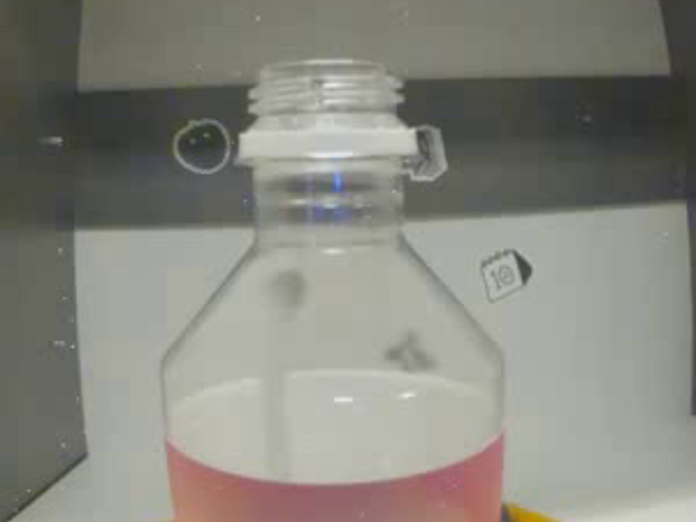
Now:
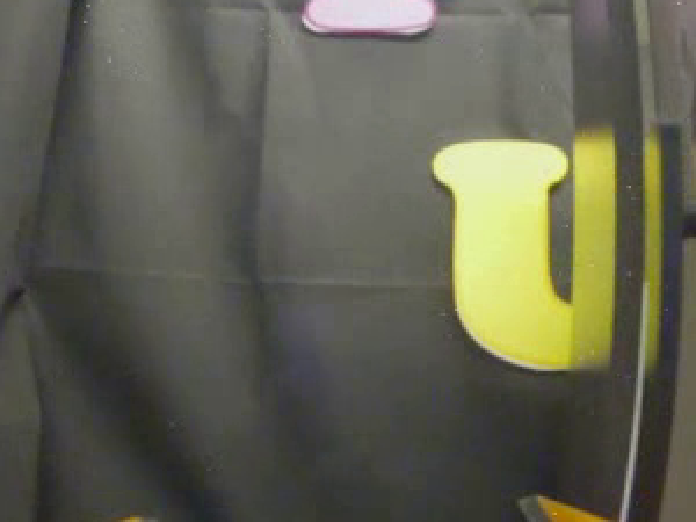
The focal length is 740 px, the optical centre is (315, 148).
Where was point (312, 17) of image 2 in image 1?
out of view
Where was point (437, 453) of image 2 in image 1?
out of view
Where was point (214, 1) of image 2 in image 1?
out of view
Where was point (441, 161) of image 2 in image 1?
out of view
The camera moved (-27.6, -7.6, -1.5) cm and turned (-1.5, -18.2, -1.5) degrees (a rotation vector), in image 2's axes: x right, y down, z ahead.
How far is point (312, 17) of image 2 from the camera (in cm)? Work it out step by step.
Same point in image 1: out of view, so can't triangulate
Estimated depth ≈ 99.6 cm
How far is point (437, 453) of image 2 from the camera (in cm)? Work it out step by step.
Same point in image 1: out of view, so can't triangulate
Estimated depth ≈ 81.1 cm
